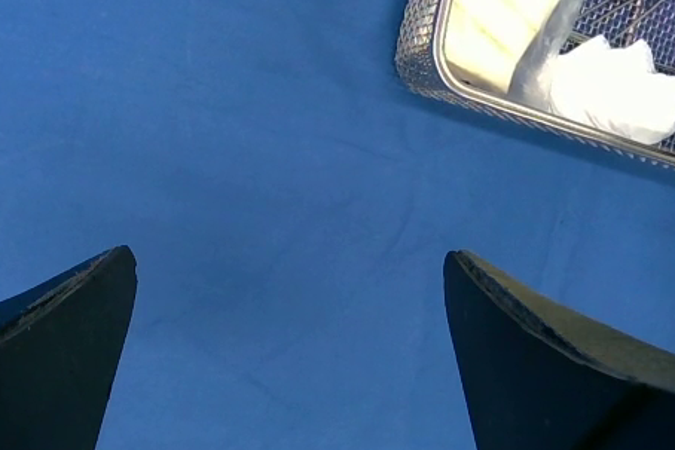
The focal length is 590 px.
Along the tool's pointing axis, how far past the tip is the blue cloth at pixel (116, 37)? 0.185 metres.
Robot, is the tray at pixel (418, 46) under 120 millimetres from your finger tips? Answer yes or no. No.
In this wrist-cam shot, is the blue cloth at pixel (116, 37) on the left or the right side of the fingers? Left.
